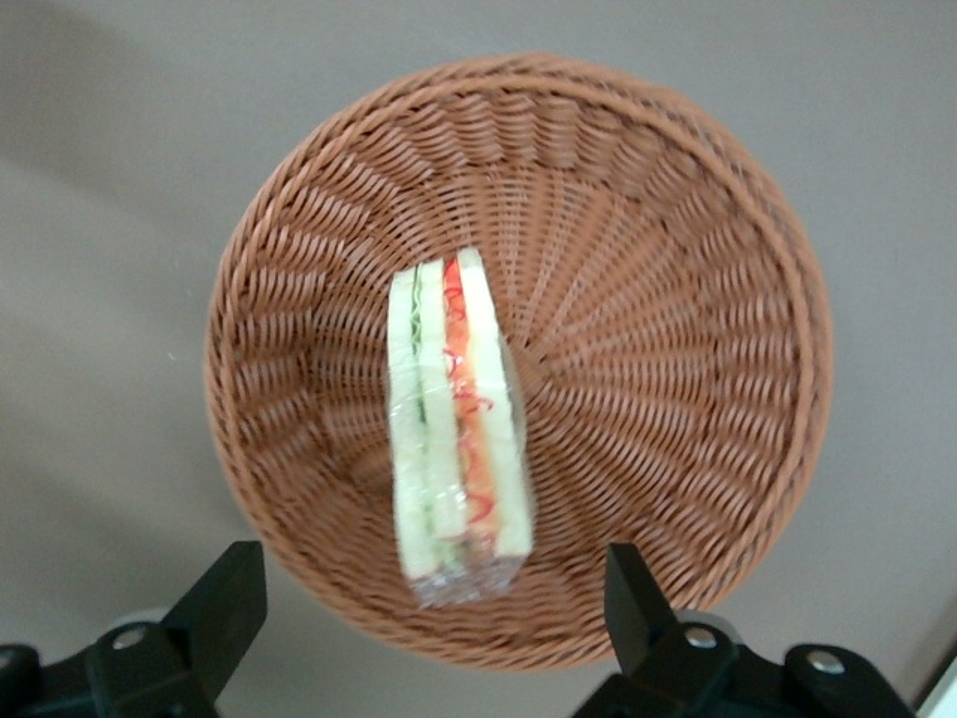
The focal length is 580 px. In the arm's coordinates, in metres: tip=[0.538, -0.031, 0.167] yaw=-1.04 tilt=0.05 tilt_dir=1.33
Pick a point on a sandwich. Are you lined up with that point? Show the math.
Sandwich: pixel (456, 421)
Going straight down, the gripper lands at: (453, 491)
Offset right in the image ≈ -0.001 m
Offset up in the image ≈ 0.022 m
Image right, in the arm's axes = (cos(yaw), sin(yaw)) = (cos(-1.04), sin(-1.04)) = (0.506, -0.862)
Image up, in the arm's axes = (-sin(yaw), cos(yaw)) = (0.862, 0.506)
Move = offset right · image right + offset up · image up = -0.001 · (0.506, -0.862) + 0.022 · (0.862, 0.506) = (0.018, 0.012) m
Goal = tip + move = (0.538, -0.031) + (0.018, 0.012) = (0.556, -0.019) m
Distance to move = √(0.018² + 0.012²) = 0.022 m
Lined up (within 0.02 m)? 0.022 ≥ 0.02, so no
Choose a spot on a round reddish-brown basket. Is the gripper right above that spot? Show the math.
Round reddish-brown basket: pixel (673, 299)
Going straight down, the gripper lands at: (453, 491)
Offset right in the image ≈ 0.106 m
Offset up in the image ≈ 0.069 m
Image right, in the arm's axes = (cos(yaw), sin(yaw)) = (cos(-1.04), sin(-1.04)) = (0.506, -0.862)
Image up, in the arm's axes = (-sin(yaw), cos(yaw)) = (0.862, 0.506)
Move = offset right · image right + offset up · image up = 0.106 · (0.506, -0.862) + 0.069 · (0.862, 0.506) = (0.113, -0.056) m
Goal = tip + move = (0.538, -0.031) + (0.113, -0.056) = (0.651, -0.087) m
Distance to move = √(0.113² + (-0.056)²) = 0.126 m
Lined up (within 0.02 m)? 0.126 ≥ 0.02, so no
